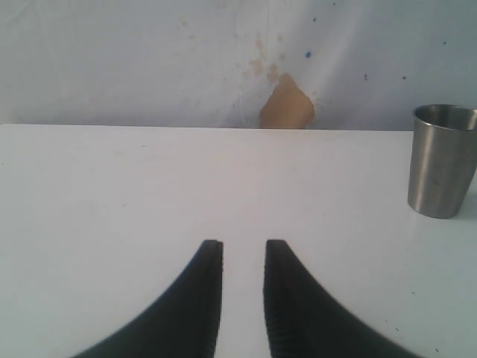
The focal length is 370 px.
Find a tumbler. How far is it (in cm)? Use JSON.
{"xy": [441, 159], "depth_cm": 41.3}
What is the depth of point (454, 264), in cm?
37.8
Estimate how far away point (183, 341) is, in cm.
6.4
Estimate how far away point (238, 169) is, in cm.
57.4
